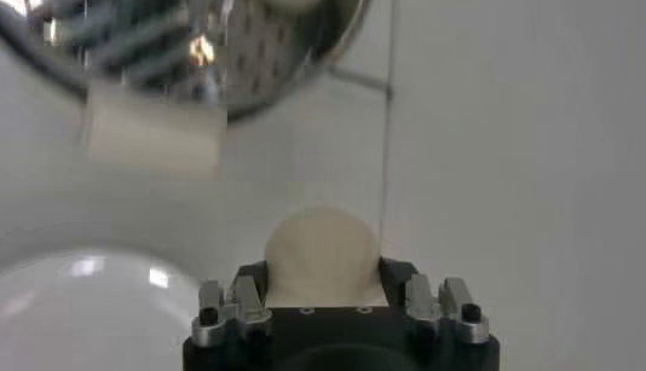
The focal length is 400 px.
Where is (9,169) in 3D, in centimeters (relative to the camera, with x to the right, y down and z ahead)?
(-29.5, -1.5, 36.0)

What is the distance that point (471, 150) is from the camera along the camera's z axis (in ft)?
2.13

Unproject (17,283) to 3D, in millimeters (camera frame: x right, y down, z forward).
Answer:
(-282, 90, 355)

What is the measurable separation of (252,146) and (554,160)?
1.882ft

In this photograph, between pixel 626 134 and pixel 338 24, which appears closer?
pixel 338 24

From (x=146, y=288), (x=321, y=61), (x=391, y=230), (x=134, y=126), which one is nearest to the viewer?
(x=134, y=126)

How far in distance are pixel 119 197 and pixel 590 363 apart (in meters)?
0.86

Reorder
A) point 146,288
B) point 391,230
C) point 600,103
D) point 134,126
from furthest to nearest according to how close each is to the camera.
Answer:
point 600,103 > point 391,230 > point 146,288 > point 134,126

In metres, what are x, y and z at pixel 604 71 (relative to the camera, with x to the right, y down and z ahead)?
(0.559, -0.226, 0.803)

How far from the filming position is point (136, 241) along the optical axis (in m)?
0.41

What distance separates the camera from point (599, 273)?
0.79m

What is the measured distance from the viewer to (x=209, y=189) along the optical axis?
0.46 metres

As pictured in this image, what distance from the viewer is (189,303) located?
430 millimetres

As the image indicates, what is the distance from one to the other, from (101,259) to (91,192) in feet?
0.22

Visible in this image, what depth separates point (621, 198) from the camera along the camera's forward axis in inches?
31.87

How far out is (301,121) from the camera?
0.52 m

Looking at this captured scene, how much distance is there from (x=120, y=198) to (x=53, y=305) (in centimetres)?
11.7

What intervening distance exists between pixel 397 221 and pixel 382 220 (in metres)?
0.02

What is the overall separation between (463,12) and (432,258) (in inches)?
15.87

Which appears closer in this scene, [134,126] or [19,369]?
[134,126]

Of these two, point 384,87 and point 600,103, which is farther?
point 600,103

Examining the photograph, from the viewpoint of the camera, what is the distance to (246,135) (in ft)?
1.57

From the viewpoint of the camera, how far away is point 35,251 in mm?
367
